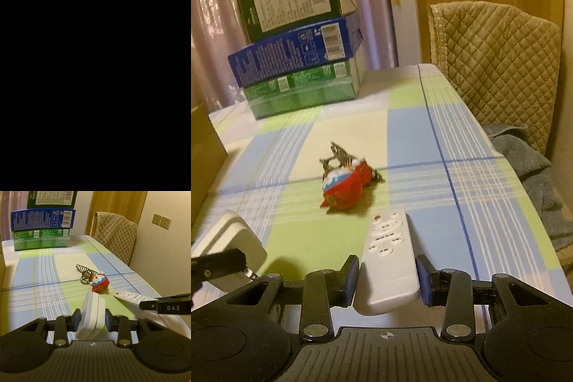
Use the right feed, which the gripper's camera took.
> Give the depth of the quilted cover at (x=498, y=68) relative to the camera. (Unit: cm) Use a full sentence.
Relative to the camera, the quilted cover at (x=498, y=68) sits at a depth of 57.2 cm.
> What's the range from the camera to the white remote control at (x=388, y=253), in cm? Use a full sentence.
The distance between the lens and the white remote control at (x=388, y=253) is 14.3 cm.
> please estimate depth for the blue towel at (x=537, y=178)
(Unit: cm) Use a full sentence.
The blue towel at (x=537, y=178) appears at a camera distance of 57.5 cm.
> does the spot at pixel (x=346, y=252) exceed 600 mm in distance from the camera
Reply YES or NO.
NO
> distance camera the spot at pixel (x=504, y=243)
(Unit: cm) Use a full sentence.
The spot at pixel (x=504, y=243) has a depth from the camera of 21.6 cm.
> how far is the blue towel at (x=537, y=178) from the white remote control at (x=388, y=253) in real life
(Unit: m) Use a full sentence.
The white remote control at (x=388, y=253) and the blue towel at (x=537, y=178) are 0.610 m apart.
